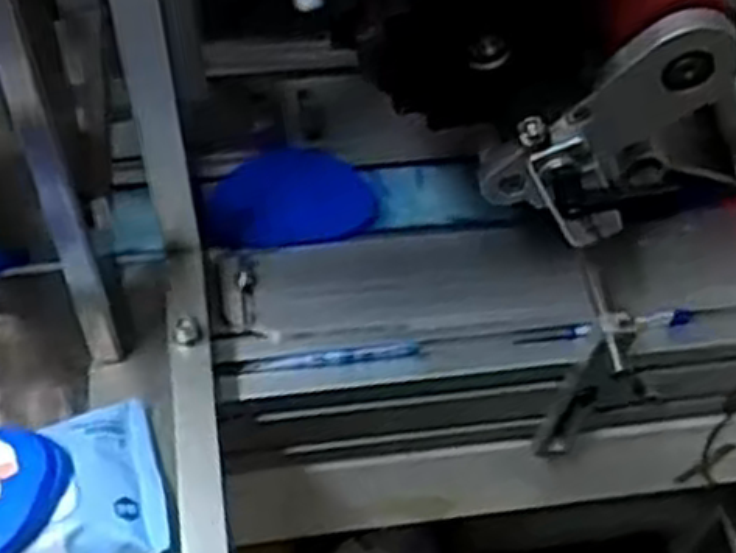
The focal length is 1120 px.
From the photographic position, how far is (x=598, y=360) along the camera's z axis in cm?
57.6

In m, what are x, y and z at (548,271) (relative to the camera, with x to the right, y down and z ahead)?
(0.105, -0.002, 0.648)

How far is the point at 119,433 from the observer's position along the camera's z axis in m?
0.546

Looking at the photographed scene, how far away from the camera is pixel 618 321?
1.861 feet

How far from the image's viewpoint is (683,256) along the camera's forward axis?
638 mm

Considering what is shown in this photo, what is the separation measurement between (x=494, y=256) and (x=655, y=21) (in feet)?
0.700

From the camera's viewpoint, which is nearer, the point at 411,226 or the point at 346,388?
the point at 346,388

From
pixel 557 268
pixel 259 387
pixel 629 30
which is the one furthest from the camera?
pixel 557 268

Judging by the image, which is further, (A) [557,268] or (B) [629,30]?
(A) [557,268]

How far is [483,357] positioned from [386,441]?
92mm

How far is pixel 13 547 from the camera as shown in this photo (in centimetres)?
49.7

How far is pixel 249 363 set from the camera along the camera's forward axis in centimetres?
58.9

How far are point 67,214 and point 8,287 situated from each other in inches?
6.40

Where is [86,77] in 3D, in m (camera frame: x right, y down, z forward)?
(-0.135, -0.095, 0.561)

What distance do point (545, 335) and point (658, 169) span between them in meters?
0.107

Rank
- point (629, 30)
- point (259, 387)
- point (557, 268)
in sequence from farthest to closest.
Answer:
1. point (557, 268)
2. point (259, 387)
3. point (629, 30)

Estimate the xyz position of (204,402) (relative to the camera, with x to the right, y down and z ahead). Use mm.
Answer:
(-78, 61, 544)

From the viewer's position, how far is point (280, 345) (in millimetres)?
603

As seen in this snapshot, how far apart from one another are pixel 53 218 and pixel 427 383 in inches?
8.70

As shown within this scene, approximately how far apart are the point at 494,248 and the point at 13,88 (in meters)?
0.321

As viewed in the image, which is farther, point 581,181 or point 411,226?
point 411,226

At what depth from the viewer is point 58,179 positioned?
48.2 cm

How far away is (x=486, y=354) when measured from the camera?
1.986 feet
